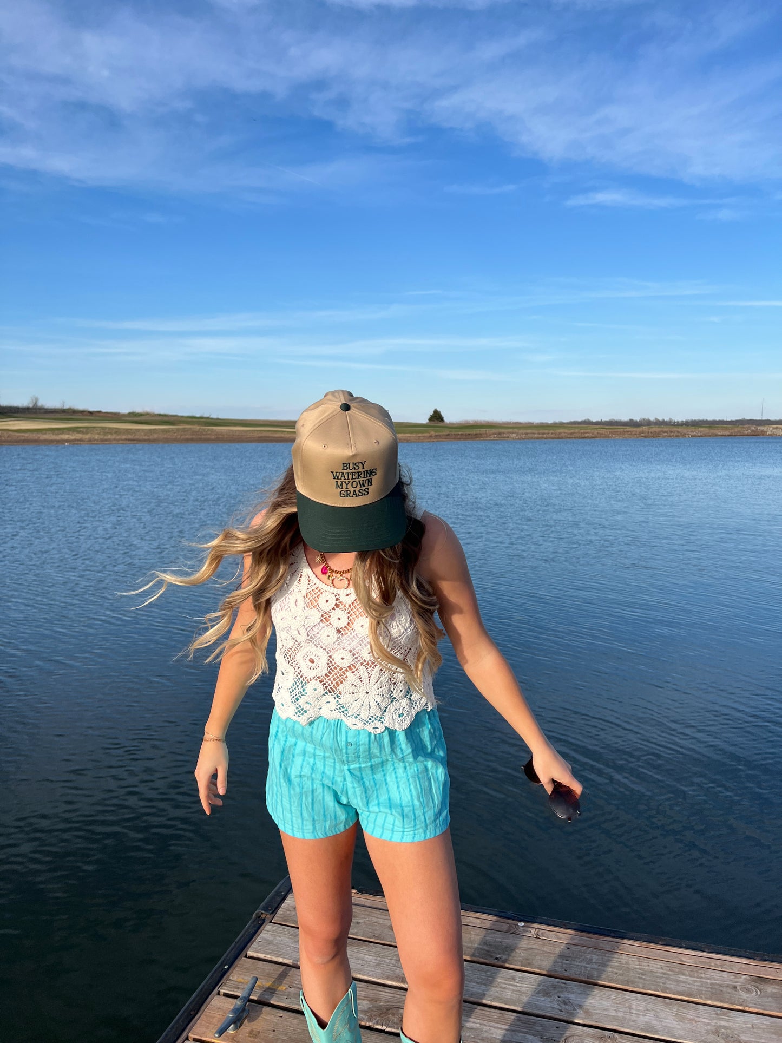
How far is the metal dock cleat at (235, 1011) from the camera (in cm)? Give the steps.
Edge pixels: (257, 977), (215, 1038)
Actual span: about 26.6 cm
Span in pixels = sqrt((257 - 215)^2 + (1038 - 977)^2) = 74 px
Focal length: about 770 px
Depth = focal length * actual span / span in pixels = 770 * 26.6 / 74 = 276.8 cm
